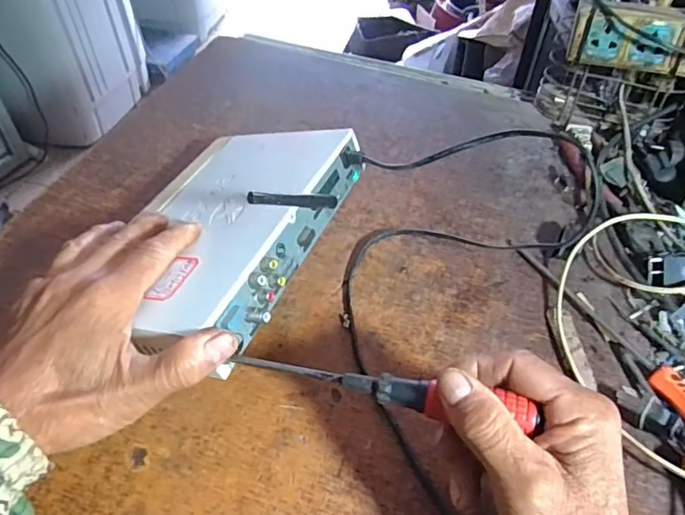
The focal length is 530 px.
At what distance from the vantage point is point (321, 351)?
15.32 inches

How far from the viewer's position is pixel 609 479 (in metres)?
0.230

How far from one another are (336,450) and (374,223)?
21.2 cm

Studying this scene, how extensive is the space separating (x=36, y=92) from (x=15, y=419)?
1703 millimetres

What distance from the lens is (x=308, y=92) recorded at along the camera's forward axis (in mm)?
623

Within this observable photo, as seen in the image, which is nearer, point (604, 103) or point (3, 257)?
point (3, 257)

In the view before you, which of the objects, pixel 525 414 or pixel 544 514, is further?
pixel 525 414

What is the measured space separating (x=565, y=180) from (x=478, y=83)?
0.226 metres

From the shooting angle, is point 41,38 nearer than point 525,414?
No

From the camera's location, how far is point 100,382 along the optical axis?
0.281 meters

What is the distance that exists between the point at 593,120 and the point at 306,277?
0.403 m

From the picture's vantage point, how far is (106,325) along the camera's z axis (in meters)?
0.294

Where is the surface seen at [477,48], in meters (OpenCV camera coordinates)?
(0.479, -0.739, 1.859)

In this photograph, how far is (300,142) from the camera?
0.443m

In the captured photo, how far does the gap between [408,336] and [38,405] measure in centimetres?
24.0

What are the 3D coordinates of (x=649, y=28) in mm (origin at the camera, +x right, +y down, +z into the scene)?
(293, -218, 493)

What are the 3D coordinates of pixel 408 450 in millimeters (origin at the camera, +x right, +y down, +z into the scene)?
(43, 124, 340)

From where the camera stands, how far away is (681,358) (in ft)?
1.296

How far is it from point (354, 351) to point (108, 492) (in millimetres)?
176

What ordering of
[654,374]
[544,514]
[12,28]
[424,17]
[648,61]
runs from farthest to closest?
[424,17], [12,28], [648,61], [654,374], [544,514]

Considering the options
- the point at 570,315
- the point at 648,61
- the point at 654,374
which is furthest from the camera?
the point at 648,61

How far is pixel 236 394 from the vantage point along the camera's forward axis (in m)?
0.364

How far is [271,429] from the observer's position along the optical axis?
13.71 inches
